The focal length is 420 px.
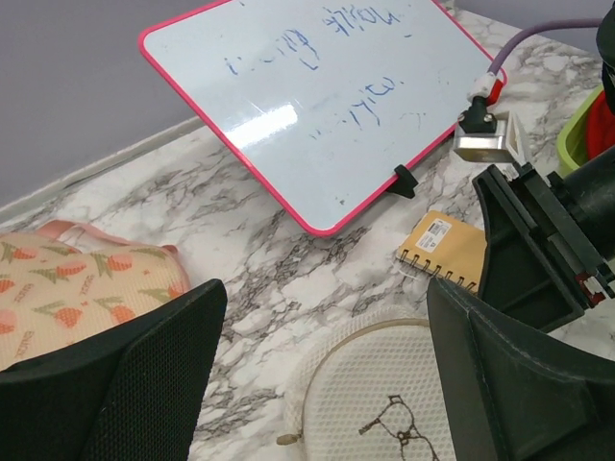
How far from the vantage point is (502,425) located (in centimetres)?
7.9

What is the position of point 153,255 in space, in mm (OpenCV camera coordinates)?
(-147, 25, 414)

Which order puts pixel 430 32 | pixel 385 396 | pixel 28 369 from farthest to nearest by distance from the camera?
pixel 430 32
pixel 385 396
pixel 28 369

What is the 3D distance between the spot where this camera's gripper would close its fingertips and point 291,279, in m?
0.29

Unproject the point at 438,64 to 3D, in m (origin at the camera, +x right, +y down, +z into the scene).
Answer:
(0.182, -0.230, 0.563)

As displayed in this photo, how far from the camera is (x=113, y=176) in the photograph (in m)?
0.59

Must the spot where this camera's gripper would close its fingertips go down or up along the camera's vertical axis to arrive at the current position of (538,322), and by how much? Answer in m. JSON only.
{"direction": "down", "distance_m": 0.033}

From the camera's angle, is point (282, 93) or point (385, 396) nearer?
point (385, 396)

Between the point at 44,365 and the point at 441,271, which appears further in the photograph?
the point at 441,271

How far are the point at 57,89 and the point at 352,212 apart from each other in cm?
40.5

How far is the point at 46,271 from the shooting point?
0.42m

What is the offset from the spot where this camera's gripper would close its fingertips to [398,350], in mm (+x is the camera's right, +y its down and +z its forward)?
(60, 67, 149)

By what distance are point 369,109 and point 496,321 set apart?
0.44 metres

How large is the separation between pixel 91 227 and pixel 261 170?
0.24 m

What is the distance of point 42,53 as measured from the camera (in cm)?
51.6

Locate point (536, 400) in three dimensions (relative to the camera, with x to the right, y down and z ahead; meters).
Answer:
(0.038, 0.028, 0.065)

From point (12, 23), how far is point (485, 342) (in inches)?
23.25

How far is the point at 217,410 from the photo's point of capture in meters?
0.36

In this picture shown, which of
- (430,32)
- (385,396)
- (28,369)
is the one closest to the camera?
(28,369)

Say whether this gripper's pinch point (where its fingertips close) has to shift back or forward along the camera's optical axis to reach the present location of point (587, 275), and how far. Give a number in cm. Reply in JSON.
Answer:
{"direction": "forward", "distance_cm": 6.1}

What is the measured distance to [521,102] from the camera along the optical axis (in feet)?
1.97

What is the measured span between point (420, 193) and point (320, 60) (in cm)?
20.3

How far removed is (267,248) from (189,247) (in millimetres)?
91

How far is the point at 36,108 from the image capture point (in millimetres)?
544

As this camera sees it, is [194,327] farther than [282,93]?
No

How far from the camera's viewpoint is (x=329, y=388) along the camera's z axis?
0.30 metres

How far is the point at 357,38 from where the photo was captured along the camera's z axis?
1.776 feet
